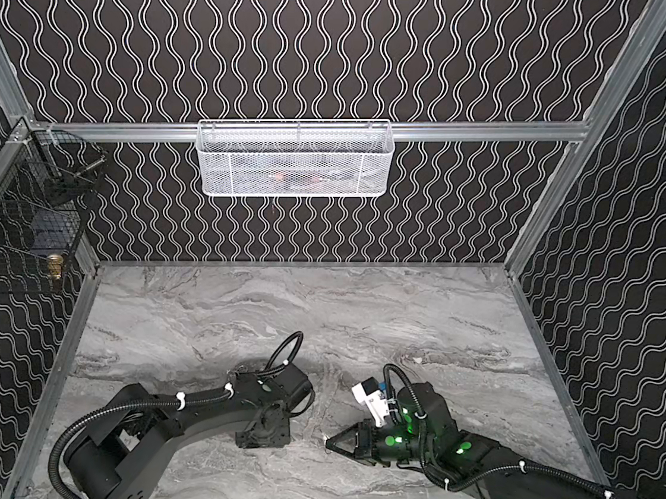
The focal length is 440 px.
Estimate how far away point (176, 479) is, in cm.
86.5
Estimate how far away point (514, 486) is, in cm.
55.4
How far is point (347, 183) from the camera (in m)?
0.912
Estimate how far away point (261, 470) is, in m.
0.874
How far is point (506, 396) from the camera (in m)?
0.977
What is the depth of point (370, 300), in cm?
115.2
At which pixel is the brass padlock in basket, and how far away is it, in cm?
(54, 260), 82.2 cm
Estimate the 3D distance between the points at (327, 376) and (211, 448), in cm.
29.9
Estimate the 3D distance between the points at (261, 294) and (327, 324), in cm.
19.1
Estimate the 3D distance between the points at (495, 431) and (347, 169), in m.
0.639
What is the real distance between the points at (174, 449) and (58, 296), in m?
0.783
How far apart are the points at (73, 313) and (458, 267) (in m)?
1.052
